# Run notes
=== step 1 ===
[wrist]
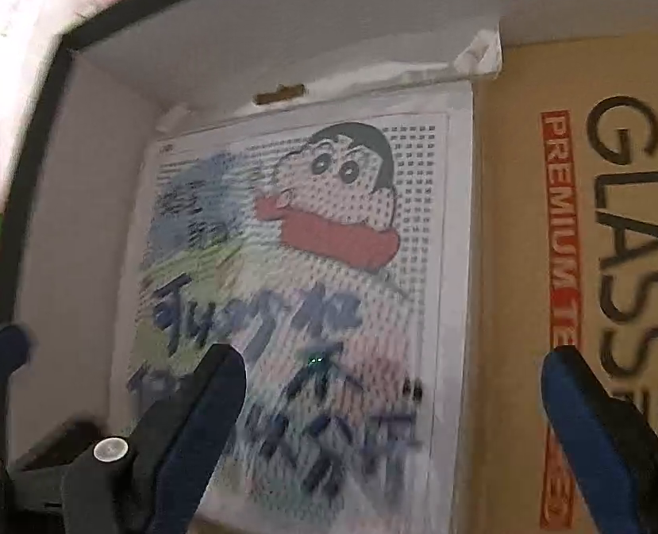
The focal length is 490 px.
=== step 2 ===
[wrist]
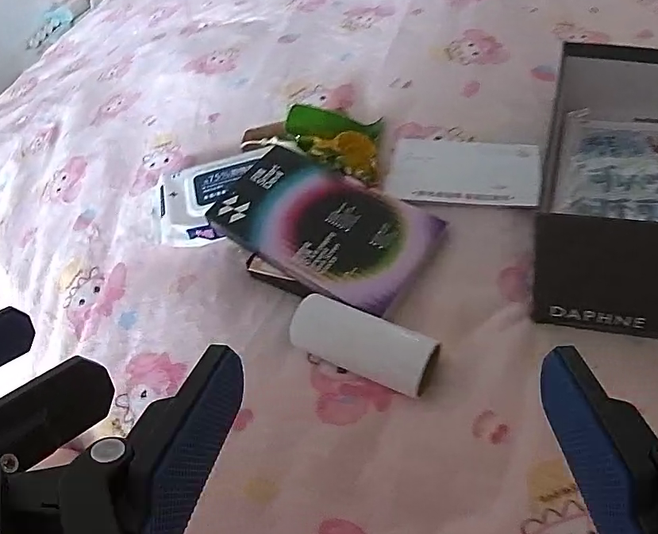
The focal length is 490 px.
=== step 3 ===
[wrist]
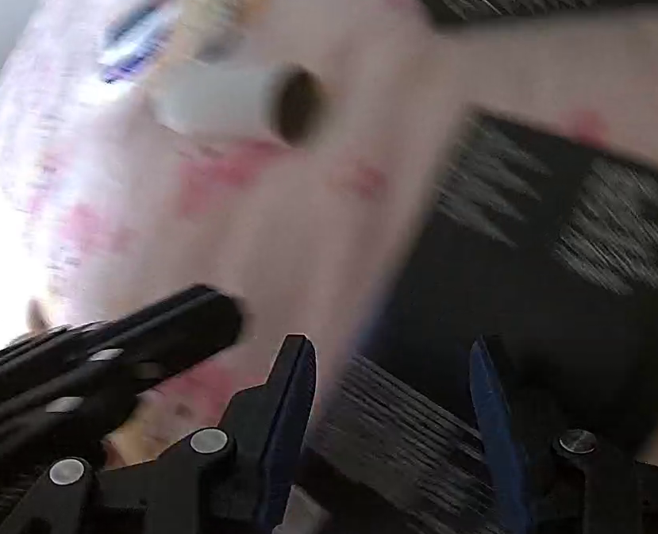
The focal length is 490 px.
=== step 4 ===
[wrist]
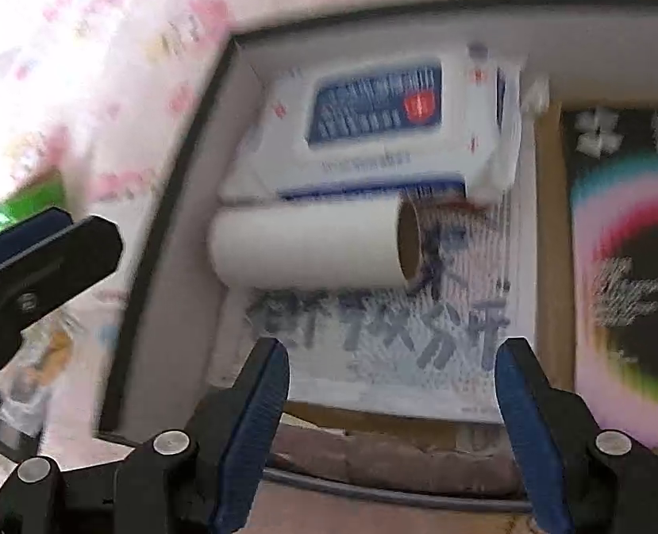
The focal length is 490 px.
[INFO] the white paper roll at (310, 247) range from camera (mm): 240
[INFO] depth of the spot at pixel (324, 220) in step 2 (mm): 400
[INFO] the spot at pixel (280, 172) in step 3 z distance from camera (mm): 247
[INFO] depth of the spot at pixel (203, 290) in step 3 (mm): 164
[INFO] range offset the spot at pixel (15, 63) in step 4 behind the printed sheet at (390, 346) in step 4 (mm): 294
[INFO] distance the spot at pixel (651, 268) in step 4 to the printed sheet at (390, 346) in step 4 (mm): 133
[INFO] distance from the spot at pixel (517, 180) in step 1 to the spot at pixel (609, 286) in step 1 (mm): 47
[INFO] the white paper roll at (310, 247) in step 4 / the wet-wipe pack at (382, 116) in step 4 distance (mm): 80
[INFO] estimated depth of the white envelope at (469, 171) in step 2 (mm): 426
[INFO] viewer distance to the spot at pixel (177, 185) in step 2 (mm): 471
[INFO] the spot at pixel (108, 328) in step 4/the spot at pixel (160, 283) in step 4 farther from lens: spot at pixel (108, 328) in step 4
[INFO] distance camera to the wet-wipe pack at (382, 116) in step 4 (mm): 250
